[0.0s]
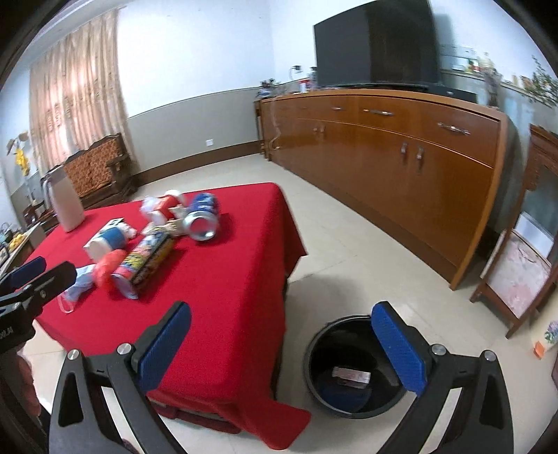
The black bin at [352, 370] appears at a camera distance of 511 mm.
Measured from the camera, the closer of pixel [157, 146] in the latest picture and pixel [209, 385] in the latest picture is pixel [209, 385] in the latest picture.
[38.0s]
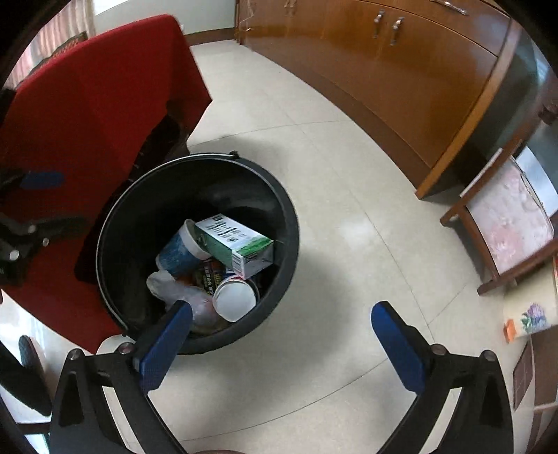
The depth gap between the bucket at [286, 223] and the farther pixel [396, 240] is 291 mm.
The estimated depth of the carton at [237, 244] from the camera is 288 mm.
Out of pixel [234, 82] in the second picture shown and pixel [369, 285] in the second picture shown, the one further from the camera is pixel [234, 82] in the second picture shown.
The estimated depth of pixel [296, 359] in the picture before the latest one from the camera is 609 mm.
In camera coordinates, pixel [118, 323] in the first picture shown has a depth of 229 mm.
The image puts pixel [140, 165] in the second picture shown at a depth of 366 mm.
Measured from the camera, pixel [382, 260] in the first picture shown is 945 mm away.
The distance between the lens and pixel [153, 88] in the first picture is 1797 mm.
